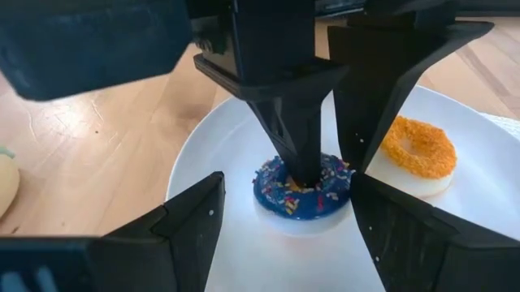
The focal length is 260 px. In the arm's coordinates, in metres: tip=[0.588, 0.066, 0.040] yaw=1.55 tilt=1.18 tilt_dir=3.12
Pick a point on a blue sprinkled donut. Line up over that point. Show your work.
Blue sprinkled donut: pixel (276, 199)
Spot straight below the gripper: (285, 190)
Error right in the picture ≈ -0.003 m
Error up in the picture ≈ 0.000 m
Picture right, in the arm's axes = (cos(yaw), sin(yaw)) = (cos(1.55), sin(1.55)) = (0.021, 1.000)
Picture up, in the arm's axes = (-sin(yaw), cos(yaw)) = (-1.000, 0.021)
Move = error right * picture right + error up * picture up = -0.003 * (0.021, 1.000) + 0.000 * (-1.000, 0.021) = (0.000, -0.003) m
Target = tip + move = (0.588, 0.066) + (0.000, -0.003) = (0.588, 0.063) m
Length of the move = sqrt(0.000^2 + (-0.003)^2) = 0.003 m
Already lined up (within 0.02 m)? 0.003 < 0.02, so yes
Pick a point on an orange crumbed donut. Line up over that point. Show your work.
Orange crumbed donut: pixel (418, 150)
Spot straight below the gripper: (285, 190)
Error right in the picture ≈ 0.075 m
Error up in the picture ≈ 0.035 m
Picture right, in the arm's axes = (cos(yaw), sin(yaw)) = (cos(1.55), sin(1.55)) = (0.021, 1.000)
Picture up, in the arm's axes = (-sin(yaw), cos(yaw)) = (-1.000, 0.021)
Move = error right * picture right + error up * picture up = 0.075 * (0.021, 1.000) + 0.035 * (-1.000, 0.021) = (-0.033, 0.076) m
Target = tip + move = (0.588, 0.066) + (-0.033, 0.076) = (0.555, 0.142) m
Length of the move = sqrt((-0.033)^2 + 0.076^2) = 0.083 m
Already lined up (within 0.02 m)? 0.083 >= 0.02, so no
